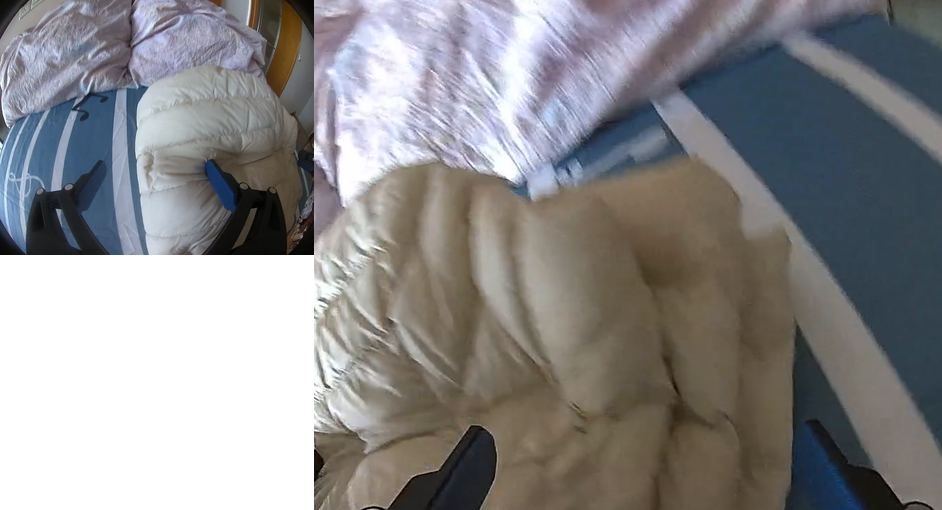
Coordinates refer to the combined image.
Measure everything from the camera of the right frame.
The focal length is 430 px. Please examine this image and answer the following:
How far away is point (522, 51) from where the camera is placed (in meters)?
0.303

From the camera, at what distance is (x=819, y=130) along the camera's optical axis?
0.262 metres

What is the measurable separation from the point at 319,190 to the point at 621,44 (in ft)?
1.263

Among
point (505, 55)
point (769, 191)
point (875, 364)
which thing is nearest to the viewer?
point (875, 364)

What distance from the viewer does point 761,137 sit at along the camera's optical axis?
0.923ft

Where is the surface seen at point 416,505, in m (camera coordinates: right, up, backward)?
(-0.044, -0.049, -0.069)

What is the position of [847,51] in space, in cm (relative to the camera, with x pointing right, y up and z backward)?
(18.1, 18.0, -30.4)

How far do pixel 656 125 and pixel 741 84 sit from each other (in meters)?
0.079

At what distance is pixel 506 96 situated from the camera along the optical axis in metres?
0.330

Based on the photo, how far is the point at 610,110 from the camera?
342mm

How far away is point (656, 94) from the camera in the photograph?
0.346 m

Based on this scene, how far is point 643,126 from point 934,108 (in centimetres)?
22.8

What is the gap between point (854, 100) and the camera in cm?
26.5

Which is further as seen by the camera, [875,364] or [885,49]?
[885,49]

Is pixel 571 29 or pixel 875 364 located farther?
pixel 571 29

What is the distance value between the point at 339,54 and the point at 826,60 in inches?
16.70

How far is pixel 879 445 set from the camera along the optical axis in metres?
0.142
